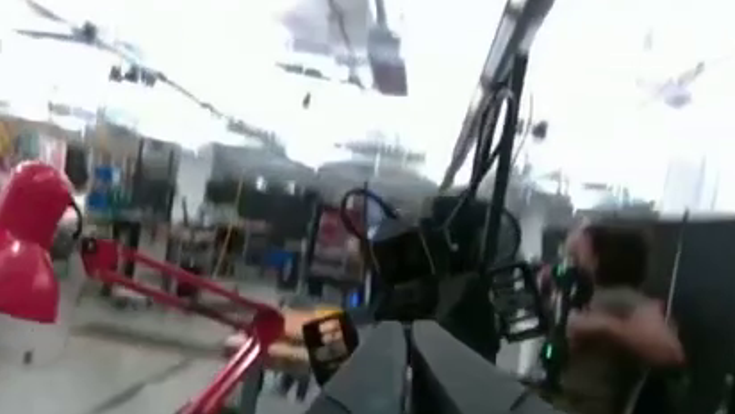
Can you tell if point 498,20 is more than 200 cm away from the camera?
Yes.
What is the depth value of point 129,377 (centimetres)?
399.3 cm.
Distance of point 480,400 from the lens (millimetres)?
71 mm.
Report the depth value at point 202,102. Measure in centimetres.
525.6 cm.
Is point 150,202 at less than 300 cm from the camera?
No.
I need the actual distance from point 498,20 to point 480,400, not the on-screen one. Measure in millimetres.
4656 mm.
